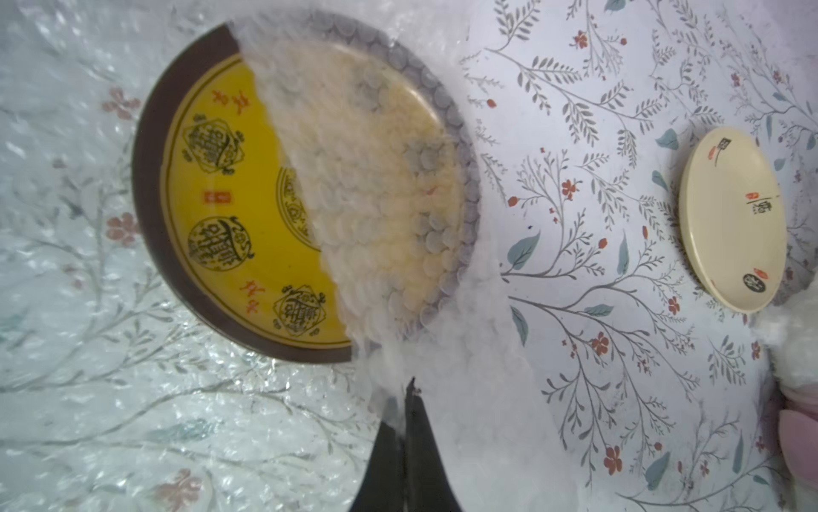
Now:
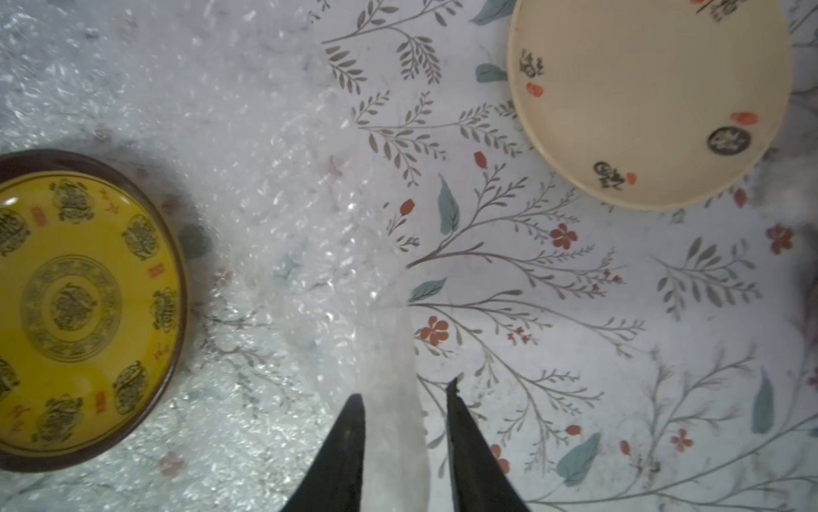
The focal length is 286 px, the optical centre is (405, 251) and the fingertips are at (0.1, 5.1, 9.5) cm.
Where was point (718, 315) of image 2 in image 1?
[729, 388]
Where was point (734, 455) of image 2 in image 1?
[724, 484]
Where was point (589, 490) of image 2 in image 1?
[659, 495]
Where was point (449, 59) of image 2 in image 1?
[641, 157]
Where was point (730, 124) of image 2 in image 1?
[754, 274]
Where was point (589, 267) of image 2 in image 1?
[682, 332]
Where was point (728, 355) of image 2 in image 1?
[729, 416]
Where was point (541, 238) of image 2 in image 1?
[664, 301]
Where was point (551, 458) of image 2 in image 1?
[644, 465]
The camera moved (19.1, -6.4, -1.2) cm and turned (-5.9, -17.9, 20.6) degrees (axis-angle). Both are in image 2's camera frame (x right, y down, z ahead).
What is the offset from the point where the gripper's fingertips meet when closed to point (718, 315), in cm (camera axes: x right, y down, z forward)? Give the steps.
Same point in image 1: (729, 388)
Lens distortion: small
With the camera's turn undone = (729, 388) rotated by (5.9, 17.9, -20.6) degrees = (1093, 213)
Parallax in x = 1093 - 718 = 375 px
Pixels from centre = 1093 - 405 = 688 px
Depth = (focal length * move right - pixels from centre * move ahead) / parallax = (286 * 19.1 - 688 * (-1.2)) / 375 = (5462.6 - (-825.6)) / 375 = 6288.2 / 375 = 16.8 cm
Right of the camera ~ 18.5 cm
Down from the camera ~ 3.6 cm
From the fingertips = (right, down, depth) - fingertips = (18.5, 3.6, 16.8) - (0.1, 5.1, 9.5) = (18.4, -1.5, 7.3) cm
Would closing now pinch that exact spot? no
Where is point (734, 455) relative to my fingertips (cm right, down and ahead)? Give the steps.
Same point in image 1: (724, 484)
Lens distortion: small
With the camera's turn undone = (724, 484) rotated by (5.9, 17.9, -20.6) degrees = (1119, 359)
Parallax in x = 1119 - 734 = 385 px
Pixels from centre = 1119 - 405 = 714 px
Depth = (focal length * move right - pixels from centre * move ahead) / parallax = (286 * 19.1 - 714 * (-1.2)) / 385 = (5462.6 - (-856.8)) / 385 = 6319.4 / 385 = 16.4 cm
Right of the camera ~ 18.9 cm
Down from the camera ~ 11.0 cm
From the fingertips = (right, down, depth) - fingertips = (18.9, 11.0, 16.4) - (0.1, 5.1, 9.5) = (18.8, 5.9, 6.9) cm
Would closing now pinch that exact spot? no
